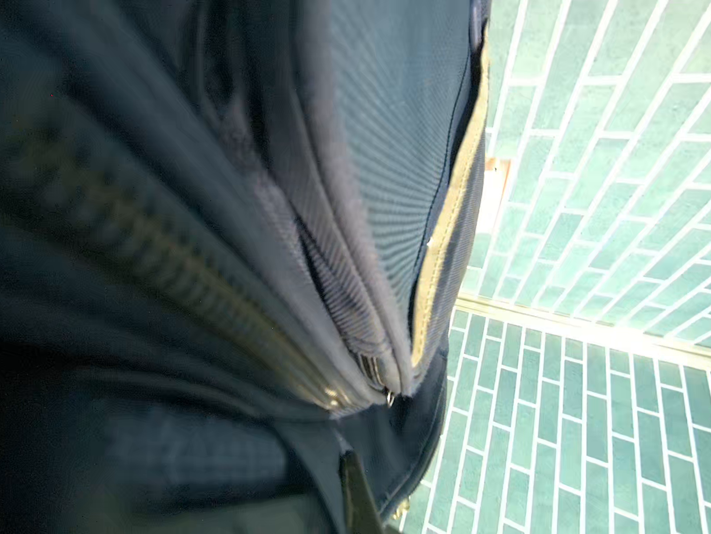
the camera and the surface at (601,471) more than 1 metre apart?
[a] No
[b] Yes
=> a
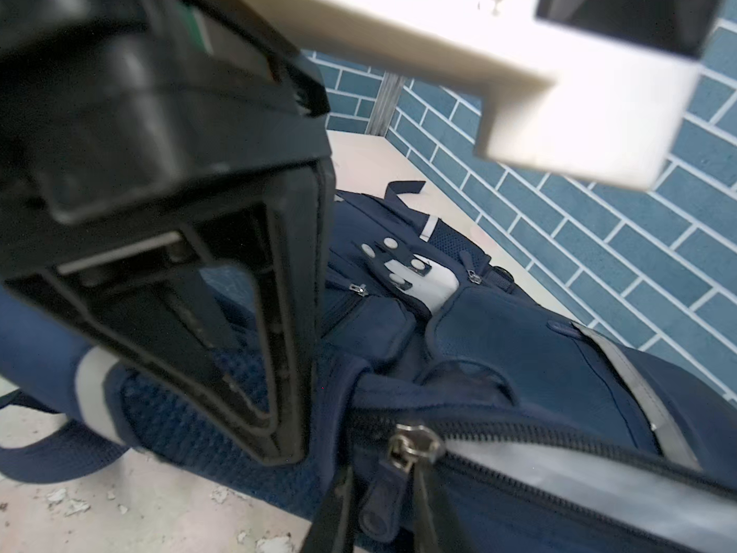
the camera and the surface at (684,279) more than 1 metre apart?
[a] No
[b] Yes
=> a
